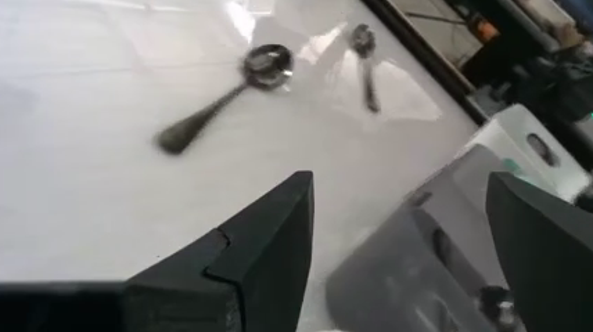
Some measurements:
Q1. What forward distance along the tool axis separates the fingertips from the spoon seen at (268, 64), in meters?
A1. 0.27 m

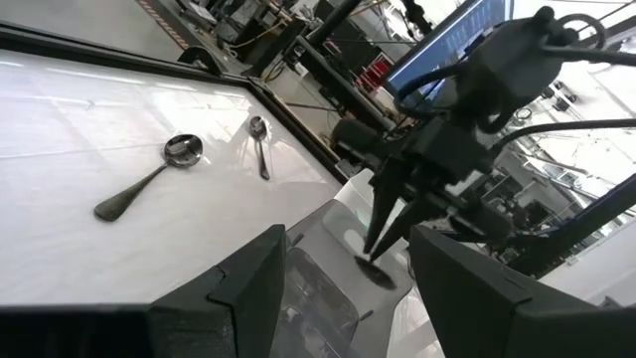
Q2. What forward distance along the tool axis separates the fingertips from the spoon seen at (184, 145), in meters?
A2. 0.26 m

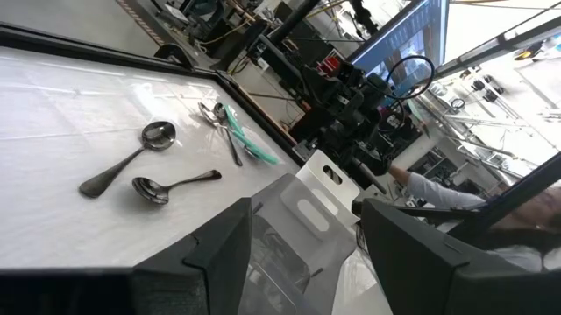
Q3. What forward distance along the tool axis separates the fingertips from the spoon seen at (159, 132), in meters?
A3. 0.26 m

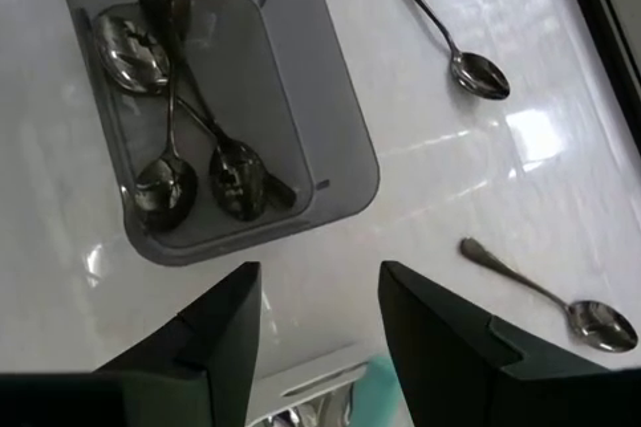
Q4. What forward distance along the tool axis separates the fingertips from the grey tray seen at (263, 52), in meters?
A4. 0.25 m

